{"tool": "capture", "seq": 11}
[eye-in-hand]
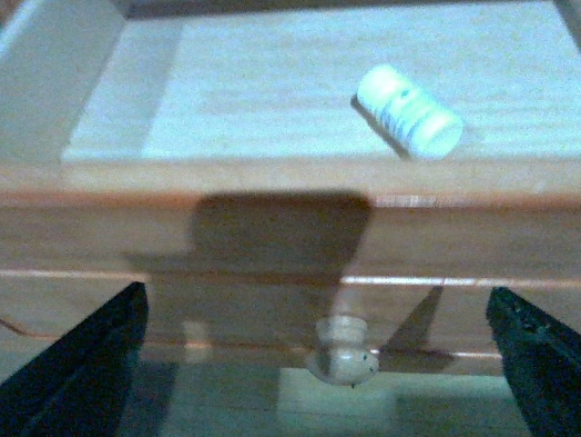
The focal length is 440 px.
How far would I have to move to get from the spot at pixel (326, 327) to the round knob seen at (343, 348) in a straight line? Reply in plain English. About 0.009 metres, straight-line.
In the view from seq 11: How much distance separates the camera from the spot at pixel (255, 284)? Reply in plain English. Around 0.130 metres.
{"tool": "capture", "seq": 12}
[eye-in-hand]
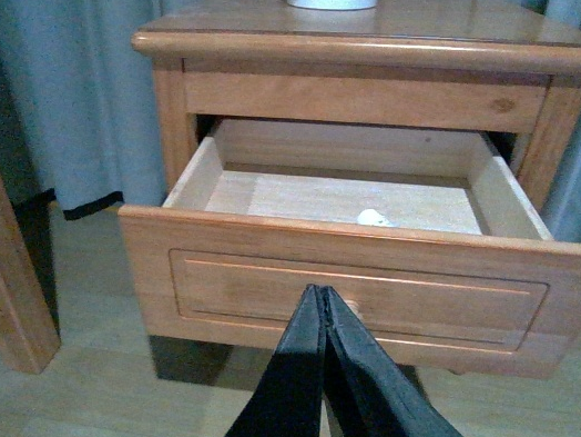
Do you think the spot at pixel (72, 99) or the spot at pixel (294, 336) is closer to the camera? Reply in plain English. That's the spot at pixel (294, 336).
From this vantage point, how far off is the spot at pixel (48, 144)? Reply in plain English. 0.832 metres.
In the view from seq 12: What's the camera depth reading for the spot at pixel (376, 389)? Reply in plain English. Depth: 0.069 metres.
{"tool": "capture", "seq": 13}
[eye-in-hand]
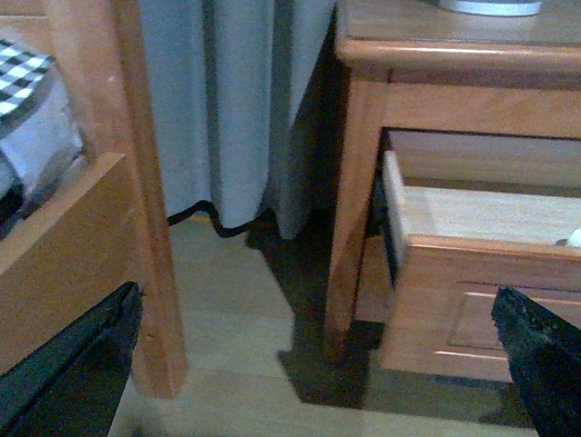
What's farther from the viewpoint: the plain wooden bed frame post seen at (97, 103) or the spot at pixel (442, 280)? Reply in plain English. The plain wooden bed frame post seen at (97, 103) is farther.
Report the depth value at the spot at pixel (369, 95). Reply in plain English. 0.440 metres.
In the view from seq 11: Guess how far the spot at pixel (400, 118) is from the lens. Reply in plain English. Close to 0.227 metres.
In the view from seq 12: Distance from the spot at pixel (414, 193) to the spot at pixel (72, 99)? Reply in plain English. That's roughly 0.654 metres.
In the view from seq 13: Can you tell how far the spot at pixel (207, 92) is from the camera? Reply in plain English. It's 0.810 metres away.
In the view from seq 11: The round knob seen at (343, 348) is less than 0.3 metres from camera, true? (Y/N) Y
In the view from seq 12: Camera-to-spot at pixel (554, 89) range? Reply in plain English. 0.431 metres, roughly.
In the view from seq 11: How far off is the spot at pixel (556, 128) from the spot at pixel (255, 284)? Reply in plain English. They're about 0.205 metres apart.
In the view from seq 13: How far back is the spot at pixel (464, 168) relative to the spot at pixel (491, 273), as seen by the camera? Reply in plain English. Around 0.204 metres, I think.
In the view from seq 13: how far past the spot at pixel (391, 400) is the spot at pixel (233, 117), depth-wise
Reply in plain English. It's 0.142 metres deeper.
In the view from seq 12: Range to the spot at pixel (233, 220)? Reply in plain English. Its depth is about 0.311 metres.
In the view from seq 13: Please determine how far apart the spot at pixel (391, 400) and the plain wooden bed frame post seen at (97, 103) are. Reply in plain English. The distance is about 0.555 metres.
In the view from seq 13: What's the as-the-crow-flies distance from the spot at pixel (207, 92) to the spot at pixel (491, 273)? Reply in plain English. They're about 0.648 metres apart.
